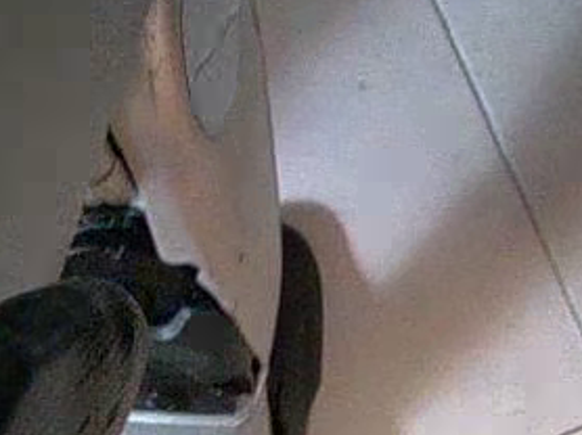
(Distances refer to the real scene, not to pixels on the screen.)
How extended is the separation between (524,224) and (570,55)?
10.7cm

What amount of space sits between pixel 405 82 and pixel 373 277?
124 millimetres

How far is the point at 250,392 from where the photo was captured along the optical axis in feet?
0.94

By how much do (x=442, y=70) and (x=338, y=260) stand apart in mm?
136

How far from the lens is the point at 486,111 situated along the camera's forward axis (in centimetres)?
52.1

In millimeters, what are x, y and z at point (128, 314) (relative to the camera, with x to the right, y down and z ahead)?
(-18, 11, 95)

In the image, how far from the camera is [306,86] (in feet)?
1.77

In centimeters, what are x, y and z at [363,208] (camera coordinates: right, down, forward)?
(4.6, -0.6, 53.8)

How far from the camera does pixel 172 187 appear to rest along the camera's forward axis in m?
0.19

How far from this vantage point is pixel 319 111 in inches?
21.26

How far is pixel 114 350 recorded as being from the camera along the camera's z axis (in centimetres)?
9.1

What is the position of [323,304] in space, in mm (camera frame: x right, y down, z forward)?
(21, 55, 542)

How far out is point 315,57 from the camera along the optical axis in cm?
53.9

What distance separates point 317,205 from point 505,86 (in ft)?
0.46

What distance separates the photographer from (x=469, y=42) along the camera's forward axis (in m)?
0.52

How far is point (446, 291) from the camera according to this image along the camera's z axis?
530 millimetres

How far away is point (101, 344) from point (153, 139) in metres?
0.10

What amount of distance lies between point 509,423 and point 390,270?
0.12 metres
